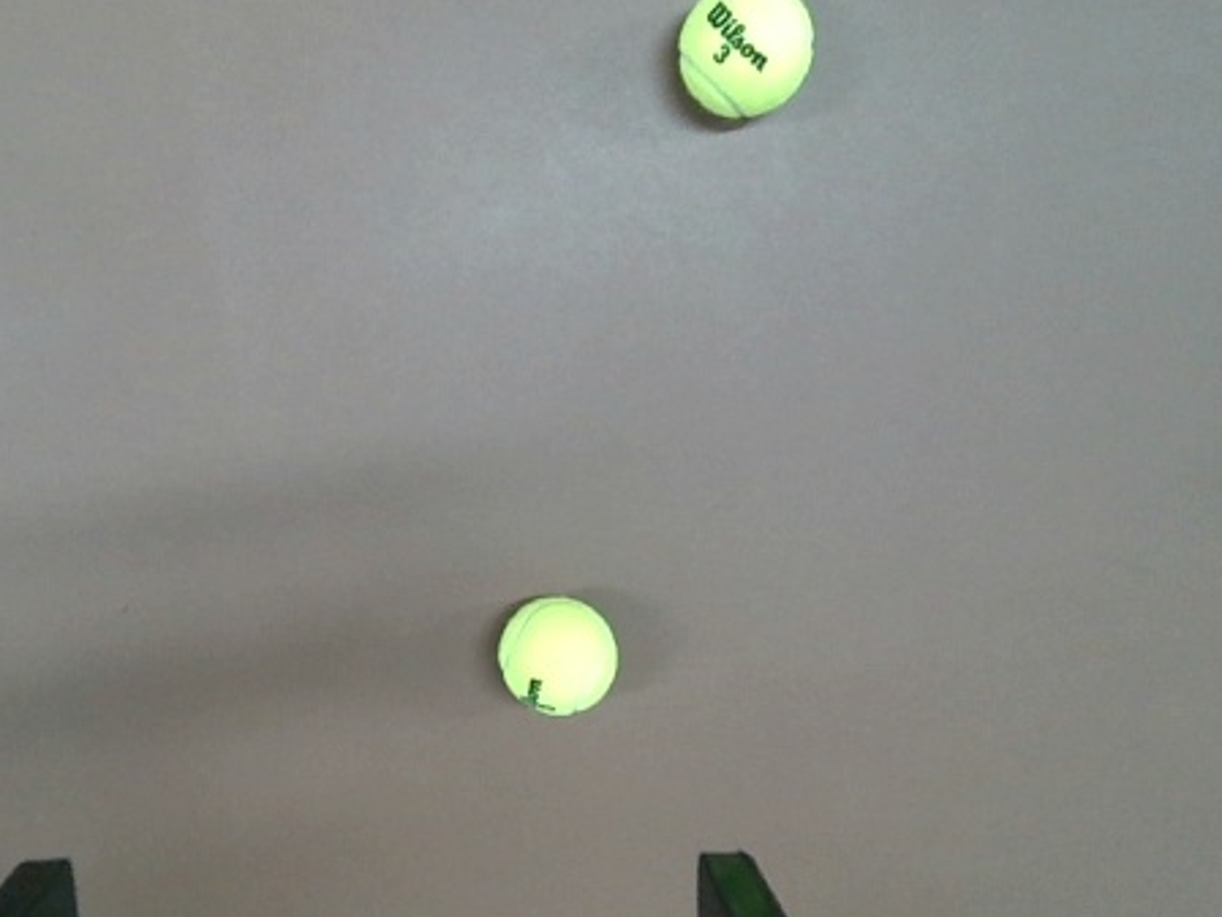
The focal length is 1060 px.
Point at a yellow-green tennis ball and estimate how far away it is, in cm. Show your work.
Position in the image: (744, 39)
Opposite edges: (679, 48), (812, 48)
Span in the image = 812 - 679 = 133 px
Real span ≈ 6.6 cm
Depth = focal length * real span / span in the image = 1060 * 6.6 / 133 = 52.6 cm
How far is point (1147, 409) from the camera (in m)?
0.614
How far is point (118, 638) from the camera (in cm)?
64.4
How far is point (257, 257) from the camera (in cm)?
60.5
